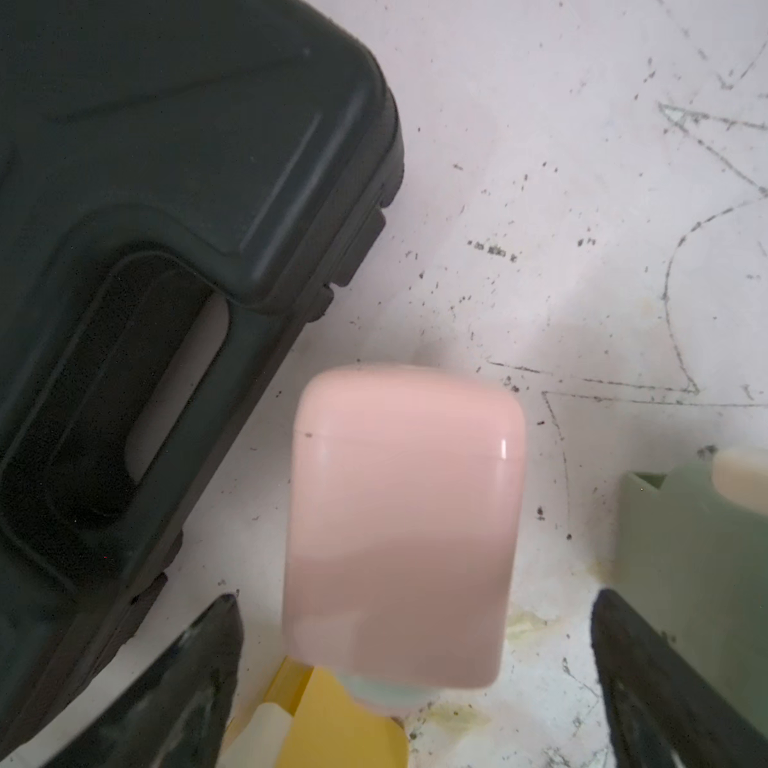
Give the lateral move that would center the gripper on the black case @ (73, 166).
(A) 87 mm right
(B) 87 mm left
=> B
Quick one: depth of the black case @ (73, 166)?
(A) 181 mm
(B) 301 mm
(C) 109 mm
=> C
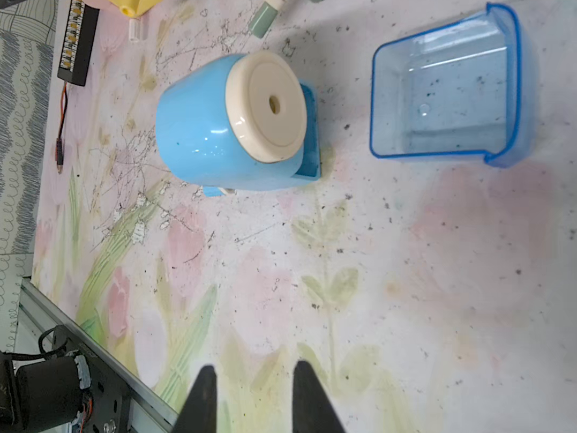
Give the lateral move that would center the gripper on the blue pencil sharpener @ (234, 117). In mm, please.
=> 8 mm left
Quick one: depth of the blue pencil sharpener @ (234, 117)?
(A) 156 mm
(B) 58 mm
(C) 35 mm
(D) 95 mm
=> A
